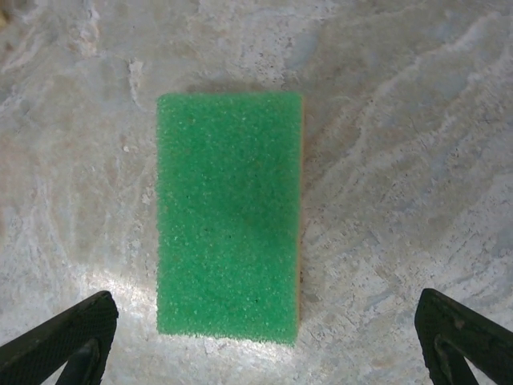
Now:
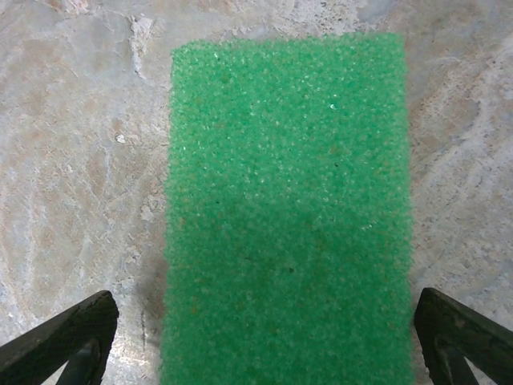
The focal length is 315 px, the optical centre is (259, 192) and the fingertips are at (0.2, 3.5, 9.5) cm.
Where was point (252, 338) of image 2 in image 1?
[208, 274]
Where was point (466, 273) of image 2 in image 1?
[343, 239]
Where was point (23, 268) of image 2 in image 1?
[68, 233]
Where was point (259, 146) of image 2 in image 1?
[211, 162]
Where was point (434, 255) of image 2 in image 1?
[324, 227]
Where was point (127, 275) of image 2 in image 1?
[135, 238]
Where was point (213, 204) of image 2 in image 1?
[184, 197]
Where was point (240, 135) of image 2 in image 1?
[200, 156]
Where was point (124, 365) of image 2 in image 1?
[136, 292]
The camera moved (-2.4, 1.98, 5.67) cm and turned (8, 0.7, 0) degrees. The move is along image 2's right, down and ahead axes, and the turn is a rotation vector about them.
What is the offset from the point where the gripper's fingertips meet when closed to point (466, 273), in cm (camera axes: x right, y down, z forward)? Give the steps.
Same point in image 1: (343, 239)
Lens distortion: small
Without the rotation = (343, 239) rotated by (-8, -0.7, 0) degrees = (341, 285)
Disparity in x = 341 - 466 = -125 px
Pixels from centre = 341 - 259 = 82 px
Depth = (focal length × move right - pixels from centre × move ahead) / disparity = (315 × (-2.4) - 82 × 5.67) / (-125) = (-756 - 464.94) / (-125) = -1220.94 / (-125) = 9.8 cm
Right of the camera = (x - centre x) × depth / focal length = (466 - 259) × 9.8 / 315 = 6.4 cm
Down from the camera = (y - centre y) × depth / focal length = (273 - 192) × 9.8 / 315 = 2.5 cm
Offset = (right, down, depth) - fingertips = (6.4, 2.5, 9.8) - (0.2, 3.5, 9.5) = (6.2, -1.0, 0.3) cm
Between the fingers? no
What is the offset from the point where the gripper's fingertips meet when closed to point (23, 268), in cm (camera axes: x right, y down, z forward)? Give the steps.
Same point in image 1: (68, 233)
Lens distortion: small
Without the rotation = (68, 233) rotated by (-8, -0.7, 0) degrees = (57, 279)
Disparity in x = 57 - 23 = 34 px
Pixels from centre = 57 - 259 = -202 px
Depth = (focal length × move right - pixels from centre × move ahead) / disparity = (315 × (-2.4) - (-202) × 5.67) / 34 = (-756 - (-1145.34)) / 34 = 389.34 / 34 = 11.5 cm
Right of the camera = (x - centre x) × depth / focal length = (23 - 259) × 11.5 / 315 = -8.6 cm
Down from the camera = (y - centre y) × depth / focal length = (268 - 192) × 11.5 / 315 = 2.8 cm
Offset = (right, down, depth) - fingertips = (-8.6, 2.8, 11.5) - (0.2, 3.5, 9.5) = (-8.8, -0.7, 2.0) cm
Between the fingers? no
